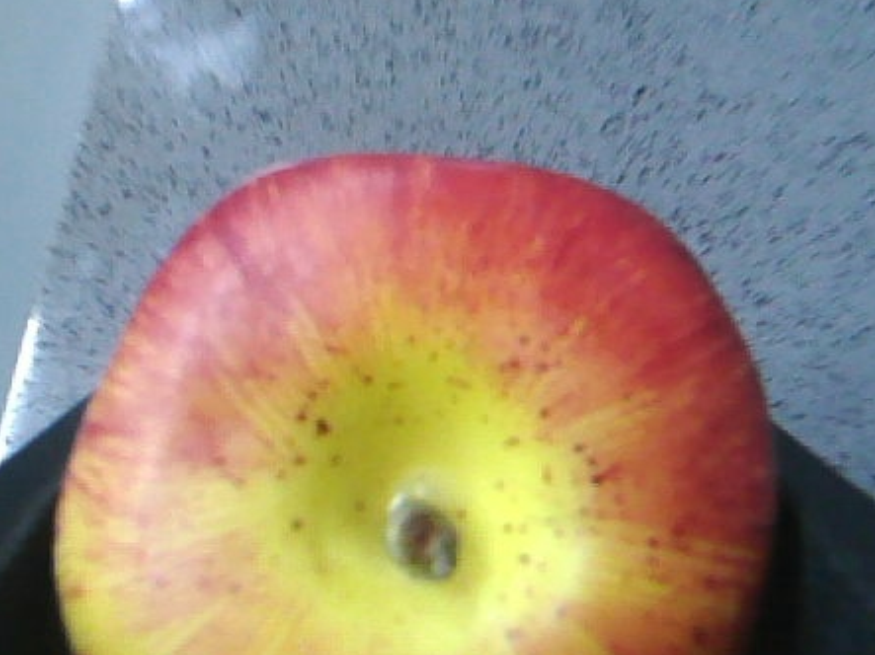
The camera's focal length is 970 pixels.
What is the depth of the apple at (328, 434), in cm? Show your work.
Real size ~ 5.8 cm
Edges: (79, 434), (771, 434)
Size in pixels = 771 - 79 = 692 px
Distance = focal length * real size / size in pixels = 970 * 5.8 / 692 = 8.1 cm
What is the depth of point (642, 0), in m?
0.35
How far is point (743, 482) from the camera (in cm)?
8.0
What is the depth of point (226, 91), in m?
0.33
